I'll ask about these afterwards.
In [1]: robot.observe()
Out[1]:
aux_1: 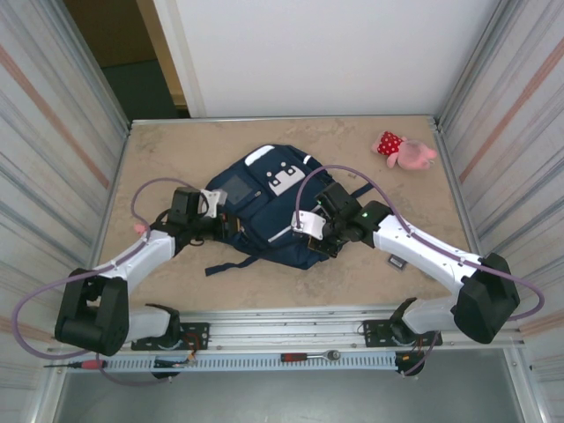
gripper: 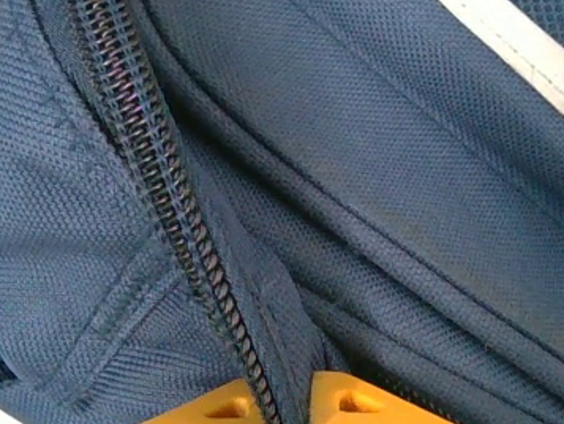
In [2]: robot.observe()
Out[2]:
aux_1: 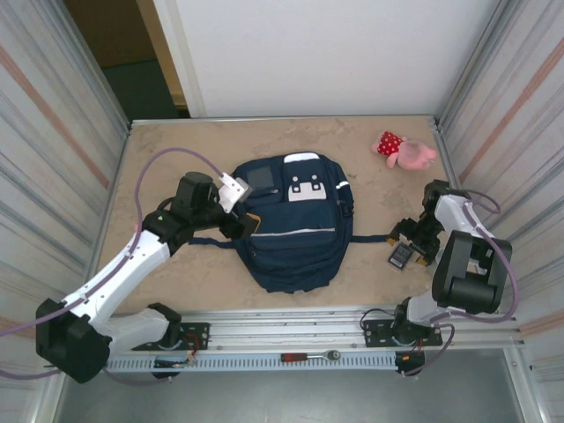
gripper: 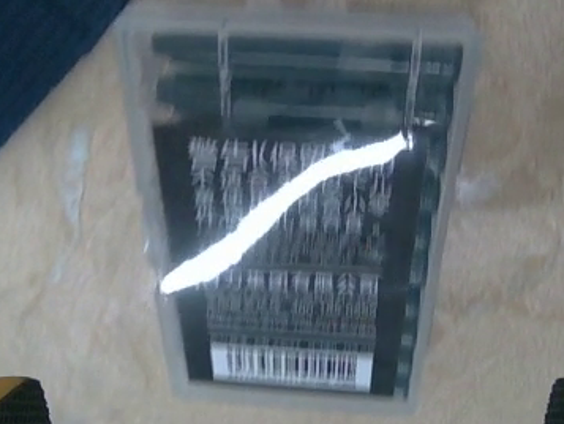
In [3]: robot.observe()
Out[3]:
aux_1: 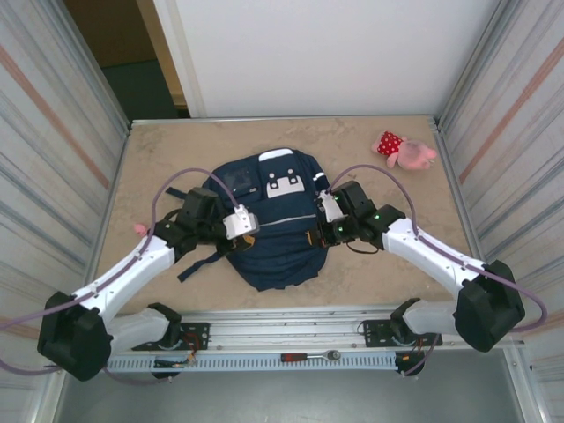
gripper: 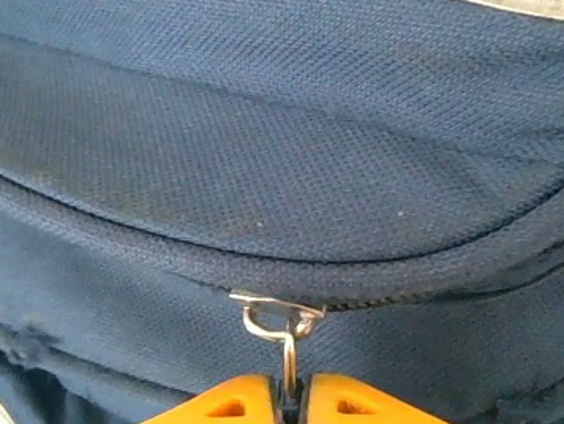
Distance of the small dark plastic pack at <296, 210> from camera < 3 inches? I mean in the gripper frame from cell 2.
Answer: No
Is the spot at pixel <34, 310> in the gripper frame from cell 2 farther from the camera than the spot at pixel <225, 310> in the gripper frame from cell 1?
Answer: Yes
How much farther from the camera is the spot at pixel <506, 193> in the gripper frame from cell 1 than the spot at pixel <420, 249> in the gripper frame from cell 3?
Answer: 0.9 inches
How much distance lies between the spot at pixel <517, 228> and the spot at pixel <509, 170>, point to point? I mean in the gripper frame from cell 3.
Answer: 0.4 inches
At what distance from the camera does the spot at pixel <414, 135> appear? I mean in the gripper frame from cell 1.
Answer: 5.0 inches
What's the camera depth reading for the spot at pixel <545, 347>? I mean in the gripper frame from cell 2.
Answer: 5.4 inches
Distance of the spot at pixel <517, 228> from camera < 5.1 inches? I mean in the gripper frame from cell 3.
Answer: Yes
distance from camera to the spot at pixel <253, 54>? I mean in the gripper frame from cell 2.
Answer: 3.8 inches
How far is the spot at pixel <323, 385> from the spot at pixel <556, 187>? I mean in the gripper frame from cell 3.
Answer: 2.1 inches
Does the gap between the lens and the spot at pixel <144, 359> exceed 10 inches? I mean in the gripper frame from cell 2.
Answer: No
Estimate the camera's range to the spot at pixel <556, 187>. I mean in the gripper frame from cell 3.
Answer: 4.0 inches
